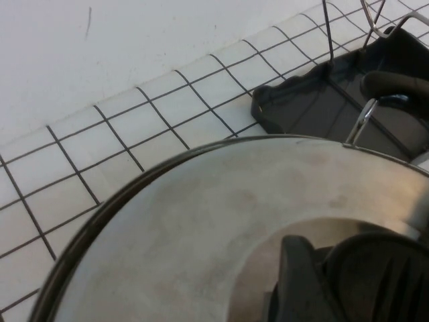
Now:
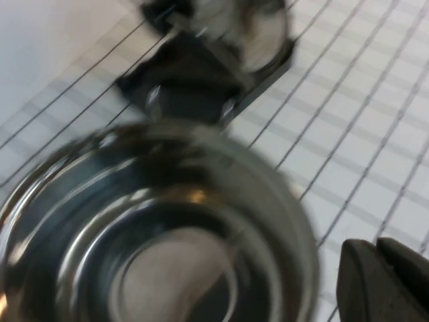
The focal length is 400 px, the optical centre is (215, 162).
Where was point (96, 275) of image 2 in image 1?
out of view
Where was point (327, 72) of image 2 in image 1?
out of view
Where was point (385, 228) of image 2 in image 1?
out of view
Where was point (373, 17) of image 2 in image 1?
out of view
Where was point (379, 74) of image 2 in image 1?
out of view
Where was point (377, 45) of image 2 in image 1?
out of view
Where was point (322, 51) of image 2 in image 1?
out of view
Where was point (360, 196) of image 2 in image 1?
out of view
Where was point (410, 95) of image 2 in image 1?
out of view
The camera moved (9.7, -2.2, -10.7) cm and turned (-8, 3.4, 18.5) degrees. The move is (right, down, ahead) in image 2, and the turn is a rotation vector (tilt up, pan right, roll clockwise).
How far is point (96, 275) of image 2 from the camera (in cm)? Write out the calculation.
Same point in image 1: out of view, so can't triangulate
Estimated depth ≈ 38.1 cm
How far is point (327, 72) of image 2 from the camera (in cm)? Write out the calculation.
Same point in image 1: out of view, so can't triangulate
Estimated depth ≈ 51.2 cm
